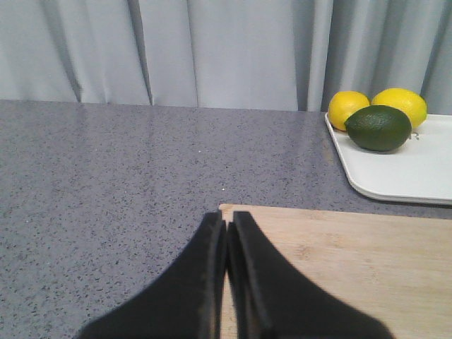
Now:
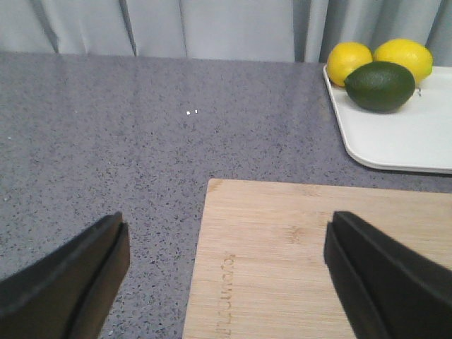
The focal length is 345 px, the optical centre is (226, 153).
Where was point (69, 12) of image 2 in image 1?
[95, 66]
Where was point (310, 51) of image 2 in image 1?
[312, 102]
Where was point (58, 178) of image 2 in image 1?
[77, 204]
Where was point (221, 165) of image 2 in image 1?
[231, 195]
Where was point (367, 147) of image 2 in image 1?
[370, 181]
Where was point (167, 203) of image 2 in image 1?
[180, 226]
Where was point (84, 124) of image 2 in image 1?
[103, 160]
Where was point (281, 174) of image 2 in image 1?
[288, 204]
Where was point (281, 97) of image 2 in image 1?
[286, 139]
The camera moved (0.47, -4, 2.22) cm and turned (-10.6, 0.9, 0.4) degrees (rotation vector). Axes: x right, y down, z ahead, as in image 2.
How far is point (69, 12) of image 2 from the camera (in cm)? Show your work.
Same point in image 1: (95, 66)
Lens distortion: small
Corrected for the turn = (95, 66) rotated by (10.6, -0.9, -0.4) degrees = (79, -6)
Parallax in y = -6 − 12 = -18 px
Pixels from centre = -6 − 153 = -159 px
Depth = (focal length × move down − pixels from centre × move ahead) ÷ parallax = (345 × (-4) − (-159) × 2.22) ÷ (-18) = (-1380 − (-352.98)) ÷ (-18) = -1027.02 ÷ (-18) = 57.1 cm
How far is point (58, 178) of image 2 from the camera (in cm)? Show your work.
Same point in image 1: (77, 204)
Lens distortion: small
Corrected for the turn = (77, 204) rotated by (10.6, -0.9, -0.4) degrees = (72, 141)
Parallax in y = 141 − 178 = -37 px
Pixels from centre = 141 − 153 = -12 px
Depth = (focal length × move down − pixels from centre × move ahead) ÷ parallax = (345 × (-4) − (-12) × 2.22) ÷ (-37) = (-1380 − (-26.64)) ÷ (-37) = -1353.36 ÷ (-37) = 36.6 cm
